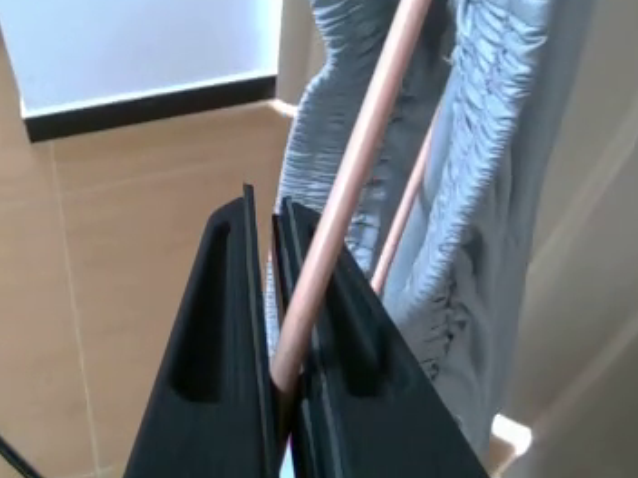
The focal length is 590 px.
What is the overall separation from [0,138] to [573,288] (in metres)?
1.668

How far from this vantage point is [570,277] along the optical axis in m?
0.818

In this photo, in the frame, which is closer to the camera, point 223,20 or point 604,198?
point 604,198

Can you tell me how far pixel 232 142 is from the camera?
174.0 centimetres

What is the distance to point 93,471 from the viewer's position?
1.073m

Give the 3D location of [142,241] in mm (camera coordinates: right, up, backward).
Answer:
(-461, -7, -1482)

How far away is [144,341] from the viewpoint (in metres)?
1.282

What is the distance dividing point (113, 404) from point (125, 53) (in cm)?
106.0

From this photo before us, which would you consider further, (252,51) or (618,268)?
(252,51)

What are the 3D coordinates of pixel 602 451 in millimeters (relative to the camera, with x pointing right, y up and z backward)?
(389, -297, -881)

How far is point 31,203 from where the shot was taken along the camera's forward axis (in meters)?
1.555

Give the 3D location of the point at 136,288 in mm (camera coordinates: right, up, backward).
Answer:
(-443, -122, -1380)

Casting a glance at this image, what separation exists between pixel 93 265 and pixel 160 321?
0.863ft

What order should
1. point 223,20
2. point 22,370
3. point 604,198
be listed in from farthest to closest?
point 223,20
point 22,370
point 604,198

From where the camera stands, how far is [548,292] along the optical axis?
0.861 metres

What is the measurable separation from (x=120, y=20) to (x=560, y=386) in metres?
1.429

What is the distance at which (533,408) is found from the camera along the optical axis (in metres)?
0.984

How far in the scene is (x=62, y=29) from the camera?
5.126ft

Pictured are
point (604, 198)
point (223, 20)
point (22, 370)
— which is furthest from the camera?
point (223, 20)

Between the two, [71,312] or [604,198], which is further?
[71,312]

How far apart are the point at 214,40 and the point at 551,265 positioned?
1.312m

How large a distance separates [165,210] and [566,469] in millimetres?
1077

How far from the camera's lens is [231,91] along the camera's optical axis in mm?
1890
